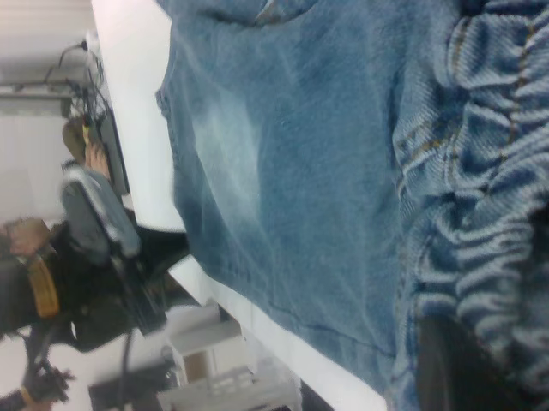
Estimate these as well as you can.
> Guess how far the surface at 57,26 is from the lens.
I'd estimate 1.05 m.
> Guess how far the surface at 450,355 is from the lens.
I'd estimate 0.10 m.
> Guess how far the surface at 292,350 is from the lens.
I'd estimate 0.39 m.
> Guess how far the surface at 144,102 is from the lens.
I'd estimate 0.72 m.
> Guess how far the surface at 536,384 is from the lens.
I'd estimate 0.10 m.
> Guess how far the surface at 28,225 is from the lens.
I'd estimate 2.55 m.
